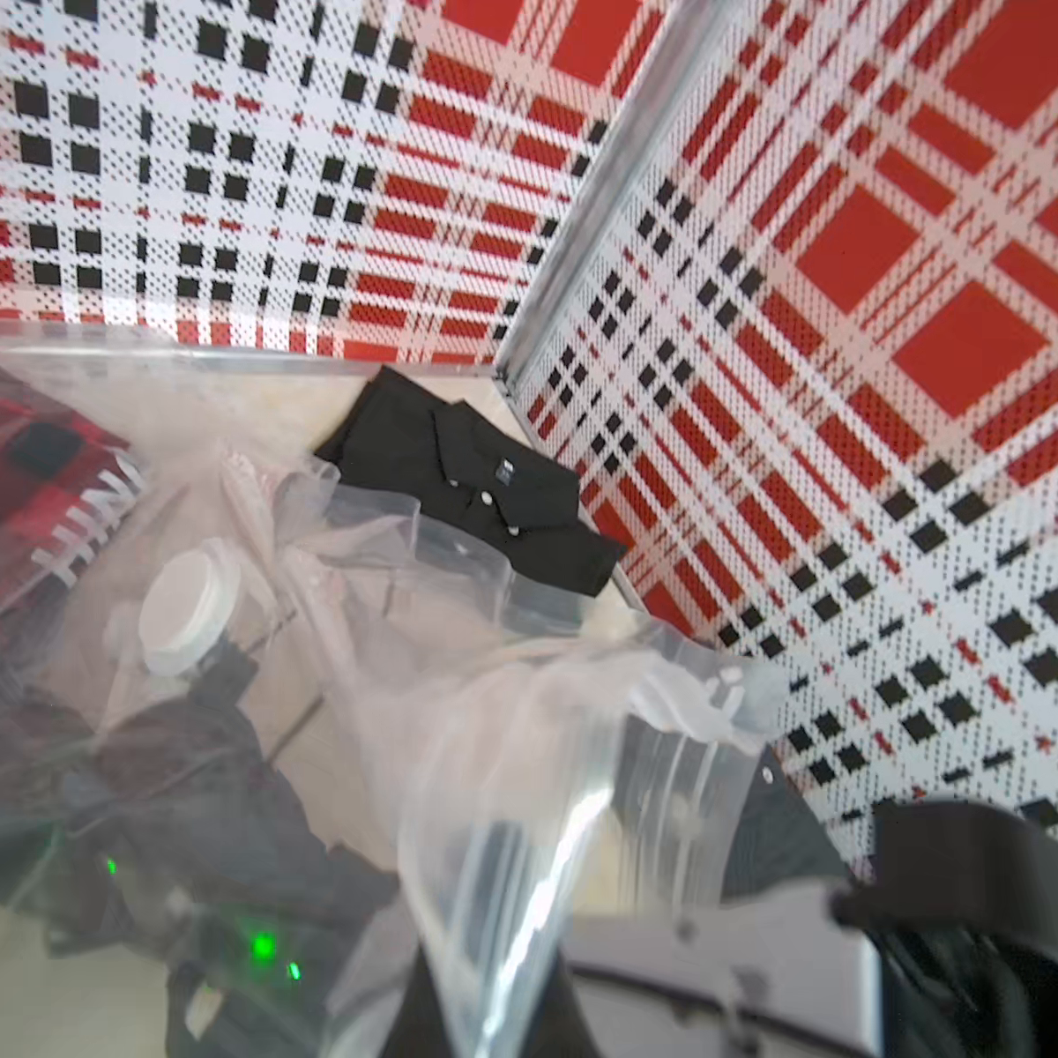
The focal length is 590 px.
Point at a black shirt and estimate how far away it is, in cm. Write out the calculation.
Position in the image: (418, 446)
Edges: (348, 414), (622, 555)
Size in the image = √((622 - 348)² + (555 - 414)²) = 308 px
True size ≈ 30.4 cm
Distance = focal length · true size / size in the image = 590 · 30.4 / 308 = 58.2 cm
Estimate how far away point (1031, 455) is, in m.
0.415
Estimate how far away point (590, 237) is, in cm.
67.8
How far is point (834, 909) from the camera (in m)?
0.116
